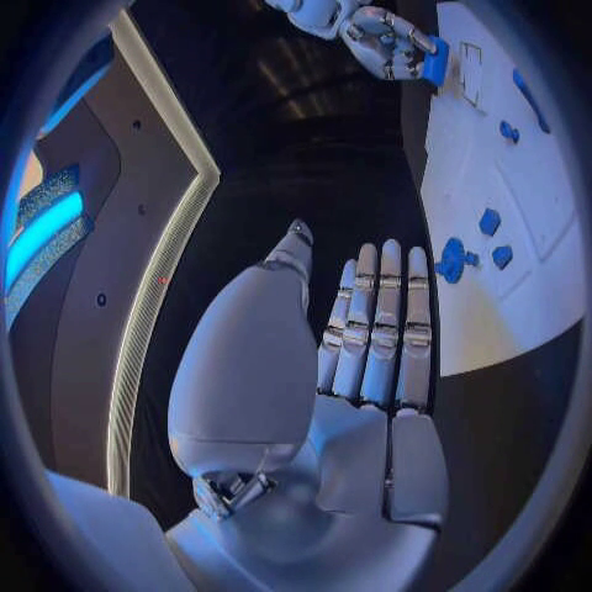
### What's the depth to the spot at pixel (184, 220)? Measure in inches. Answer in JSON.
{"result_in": 53.1}

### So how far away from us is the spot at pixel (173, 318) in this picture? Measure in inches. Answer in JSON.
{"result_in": 41.5}

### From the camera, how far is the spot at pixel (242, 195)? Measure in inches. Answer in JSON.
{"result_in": 46.8}

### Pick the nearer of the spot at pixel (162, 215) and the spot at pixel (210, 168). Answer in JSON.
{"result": "spot at pixel (162, 215)"}

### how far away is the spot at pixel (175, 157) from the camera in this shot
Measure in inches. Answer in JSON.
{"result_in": 46.4}

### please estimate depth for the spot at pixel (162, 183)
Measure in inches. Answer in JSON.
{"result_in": 44.5}

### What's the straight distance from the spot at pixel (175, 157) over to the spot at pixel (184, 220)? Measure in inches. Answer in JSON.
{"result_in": 21.7}

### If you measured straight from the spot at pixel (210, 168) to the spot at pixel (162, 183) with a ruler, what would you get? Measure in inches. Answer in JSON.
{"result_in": 22.2}

